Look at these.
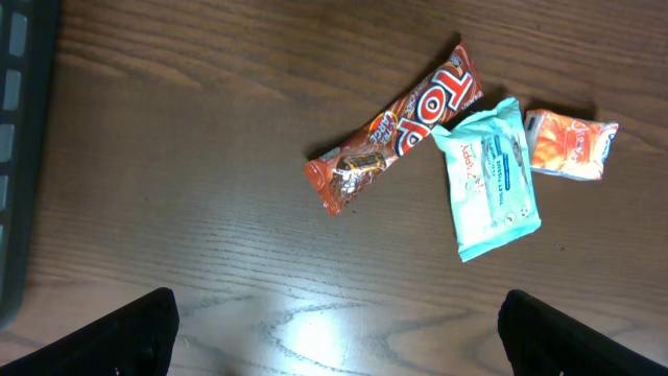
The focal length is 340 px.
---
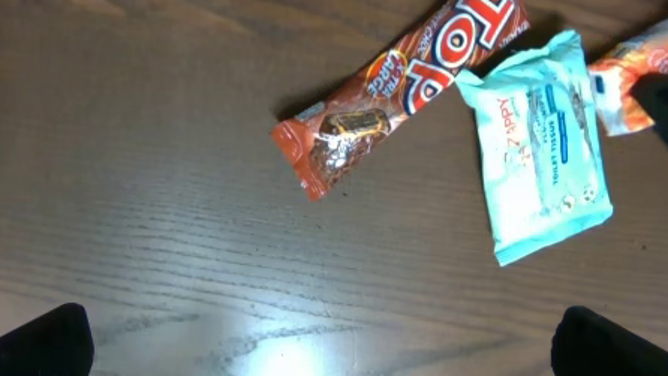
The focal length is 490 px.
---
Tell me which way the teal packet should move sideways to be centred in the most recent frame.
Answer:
Left.
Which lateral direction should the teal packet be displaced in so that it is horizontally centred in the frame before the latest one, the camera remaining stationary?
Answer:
Left.
